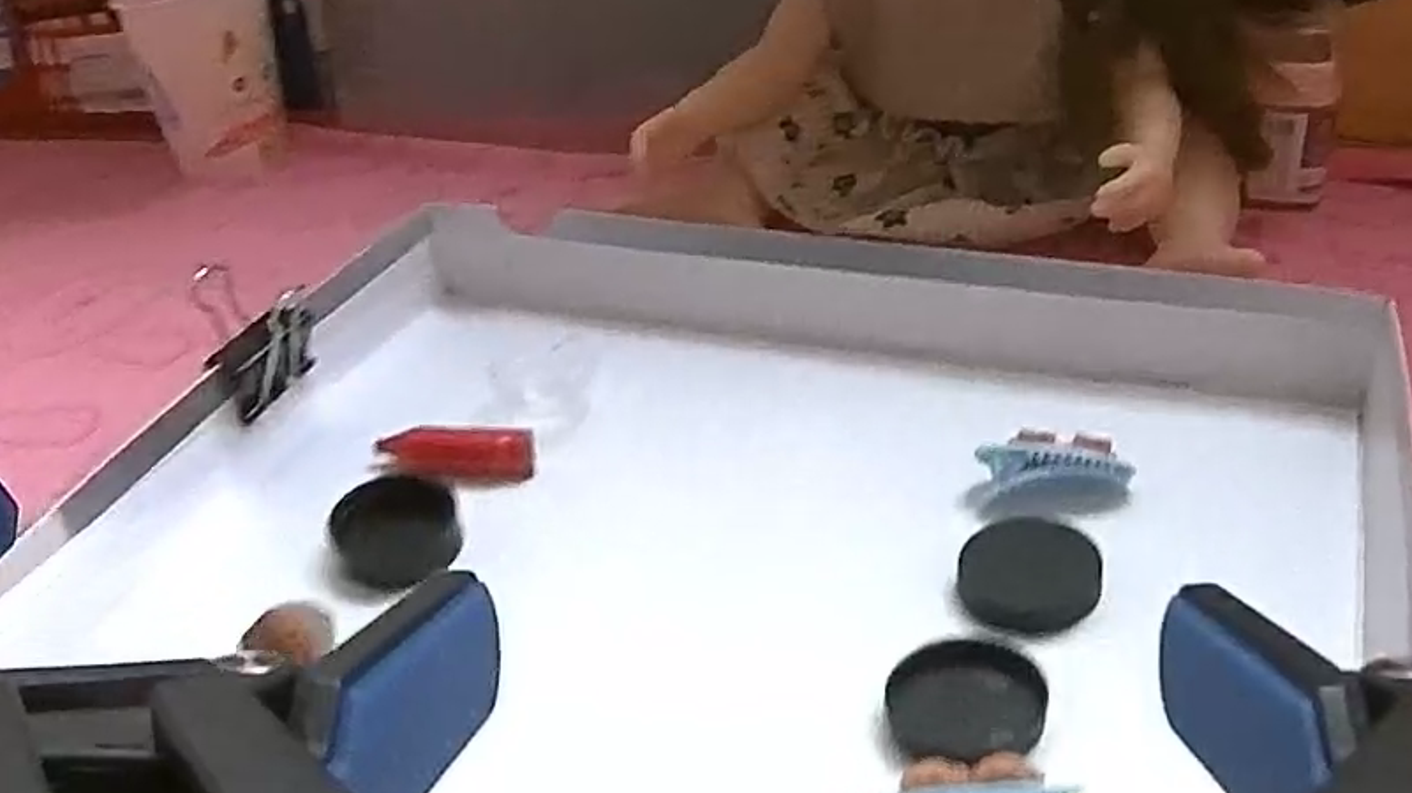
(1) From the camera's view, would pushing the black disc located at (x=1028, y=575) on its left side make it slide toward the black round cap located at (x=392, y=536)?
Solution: no
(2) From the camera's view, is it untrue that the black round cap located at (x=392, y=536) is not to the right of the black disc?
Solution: no
